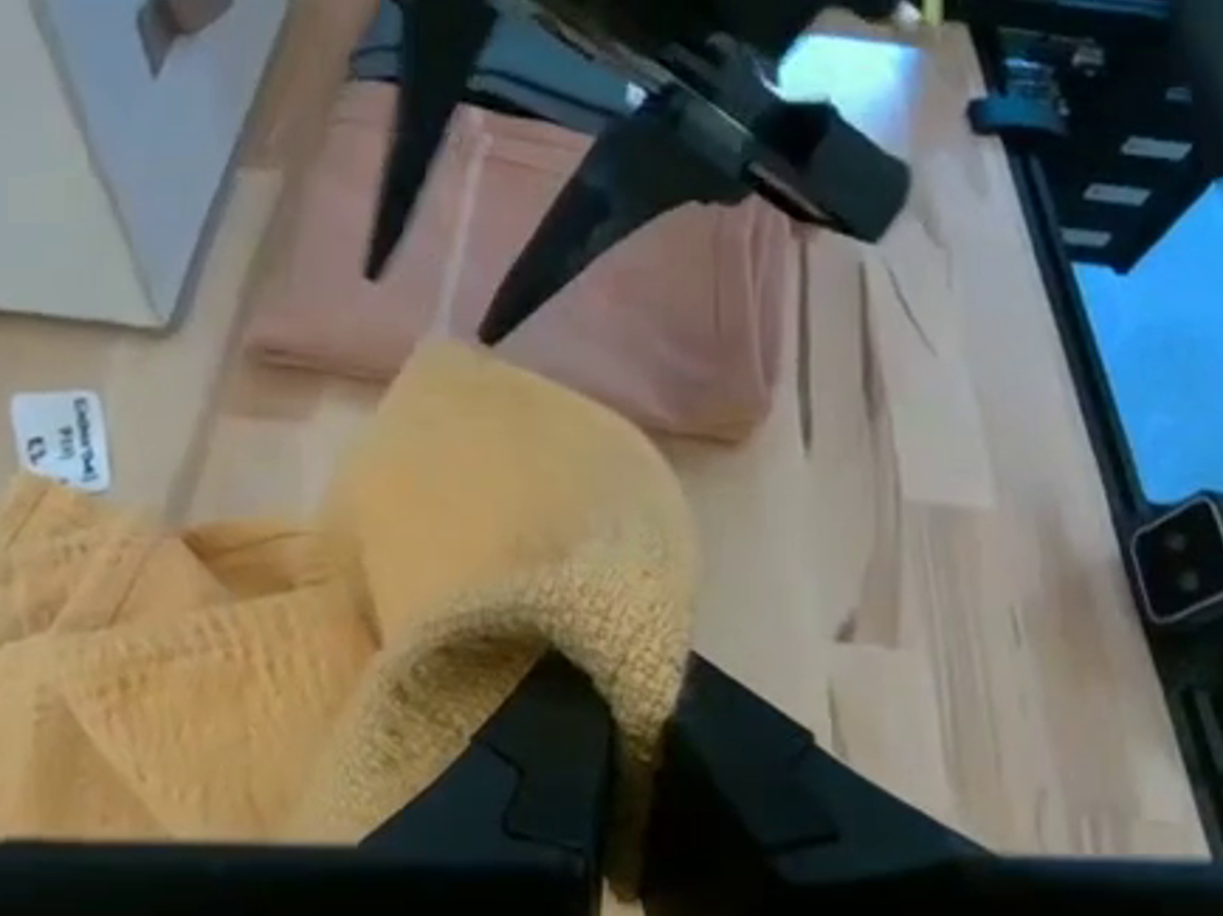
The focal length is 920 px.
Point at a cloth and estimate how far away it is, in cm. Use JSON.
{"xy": [215, 683], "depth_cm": 29.0}
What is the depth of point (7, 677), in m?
0.304
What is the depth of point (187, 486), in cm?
38.4
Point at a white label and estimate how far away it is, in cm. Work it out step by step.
Location: (57, 418)
Edges: (18, 442), (105, 442)
Size in the image = 105 - 18 = 87 px
Real size ≈ 3.7 cm
Distance = focal length * real size / size in the image = 920 * 3.7 / 87 = 39.1 cm
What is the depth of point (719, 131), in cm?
22.8
